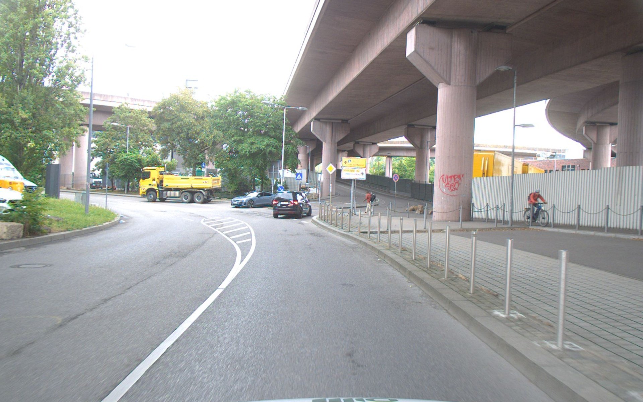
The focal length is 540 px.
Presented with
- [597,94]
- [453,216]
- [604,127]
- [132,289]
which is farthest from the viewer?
[604,127]

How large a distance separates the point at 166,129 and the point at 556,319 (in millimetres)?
57557

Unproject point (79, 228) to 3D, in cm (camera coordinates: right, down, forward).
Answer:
(-920, 109, 2015)

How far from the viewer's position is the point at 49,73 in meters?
49.3

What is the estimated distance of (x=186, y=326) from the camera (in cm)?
642

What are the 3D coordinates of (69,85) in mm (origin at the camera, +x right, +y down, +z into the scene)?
(-21809, -9096, 45841)

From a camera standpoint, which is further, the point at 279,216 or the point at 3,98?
the point at 3,98

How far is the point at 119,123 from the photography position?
237ft

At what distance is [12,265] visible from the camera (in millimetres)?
11454

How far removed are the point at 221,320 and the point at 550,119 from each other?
81.4m

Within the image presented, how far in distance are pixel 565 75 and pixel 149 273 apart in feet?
125

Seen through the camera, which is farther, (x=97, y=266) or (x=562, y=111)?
(x=562, y=111)

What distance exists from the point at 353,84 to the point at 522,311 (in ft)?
139

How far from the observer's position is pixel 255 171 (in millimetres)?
61264

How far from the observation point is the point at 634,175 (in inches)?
886

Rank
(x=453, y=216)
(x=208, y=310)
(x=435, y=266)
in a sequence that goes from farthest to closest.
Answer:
(x=453, y=216) > (x=435, y=266) > (x=208, y=310)

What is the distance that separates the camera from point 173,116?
6024 cm

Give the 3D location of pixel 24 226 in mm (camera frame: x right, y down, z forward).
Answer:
(-8771, 809, 15695)

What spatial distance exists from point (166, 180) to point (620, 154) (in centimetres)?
3999

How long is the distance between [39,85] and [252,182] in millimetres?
30649

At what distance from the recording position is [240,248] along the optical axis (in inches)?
629

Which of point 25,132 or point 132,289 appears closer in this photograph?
point 132,289

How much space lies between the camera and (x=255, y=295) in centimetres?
846
